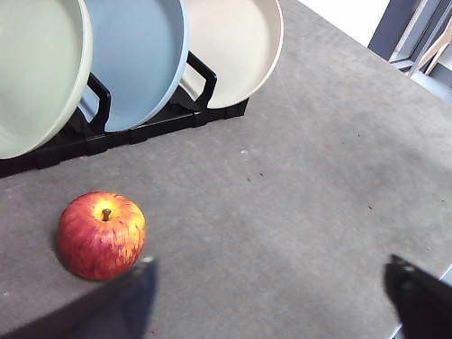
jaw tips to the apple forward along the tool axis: 7.7 inches
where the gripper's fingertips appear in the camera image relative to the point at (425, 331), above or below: above
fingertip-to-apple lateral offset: left by 5.7 inches
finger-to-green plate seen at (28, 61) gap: 16.8 inches
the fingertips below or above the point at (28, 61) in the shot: below
